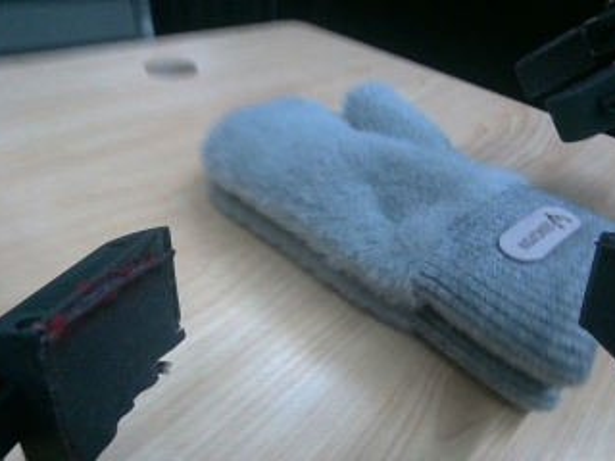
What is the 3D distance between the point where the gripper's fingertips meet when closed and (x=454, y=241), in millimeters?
61

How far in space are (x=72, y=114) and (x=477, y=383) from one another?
338 millimetres

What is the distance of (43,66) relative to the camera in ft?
1.337

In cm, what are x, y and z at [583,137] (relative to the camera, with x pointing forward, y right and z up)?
(17.8, 12.4, 4.2)

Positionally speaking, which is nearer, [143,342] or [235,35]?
[143,342]

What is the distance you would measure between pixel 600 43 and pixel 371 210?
0.165 m

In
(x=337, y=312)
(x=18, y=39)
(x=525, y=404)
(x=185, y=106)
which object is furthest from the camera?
(x=18, y=39)

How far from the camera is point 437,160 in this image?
187mm

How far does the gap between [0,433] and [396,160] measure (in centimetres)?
16.7

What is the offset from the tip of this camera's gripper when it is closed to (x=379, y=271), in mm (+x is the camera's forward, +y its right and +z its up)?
(61, 12, -10)

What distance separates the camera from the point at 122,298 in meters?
0.072

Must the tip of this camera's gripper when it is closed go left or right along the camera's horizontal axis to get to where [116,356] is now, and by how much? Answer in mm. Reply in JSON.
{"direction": "left", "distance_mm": 50}

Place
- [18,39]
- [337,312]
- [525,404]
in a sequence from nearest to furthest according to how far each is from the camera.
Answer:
1. [525,404]
2. [337,312]
3. [18,39]

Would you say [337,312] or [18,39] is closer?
[337,312]

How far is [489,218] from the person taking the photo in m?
0.158

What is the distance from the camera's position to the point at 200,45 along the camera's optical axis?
492 millimetres

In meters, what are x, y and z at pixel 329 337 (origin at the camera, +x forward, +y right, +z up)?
(0.184, 0.010, -0.047)

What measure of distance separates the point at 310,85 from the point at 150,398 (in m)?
0.338

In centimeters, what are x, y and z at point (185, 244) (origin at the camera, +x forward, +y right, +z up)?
(22.5, -6.4, -0.8)

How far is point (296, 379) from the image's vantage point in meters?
0.167

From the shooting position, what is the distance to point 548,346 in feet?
0.421

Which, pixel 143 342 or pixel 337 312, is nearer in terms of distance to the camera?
pixel 143 342

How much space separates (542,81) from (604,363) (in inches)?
6.49

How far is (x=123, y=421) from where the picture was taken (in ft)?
0.497

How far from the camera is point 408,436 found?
5.93 inches

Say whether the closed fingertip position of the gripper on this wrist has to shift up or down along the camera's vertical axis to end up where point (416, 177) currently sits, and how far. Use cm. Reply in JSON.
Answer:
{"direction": "up", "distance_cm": 3.1}

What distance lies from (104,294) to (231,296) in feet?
0.434
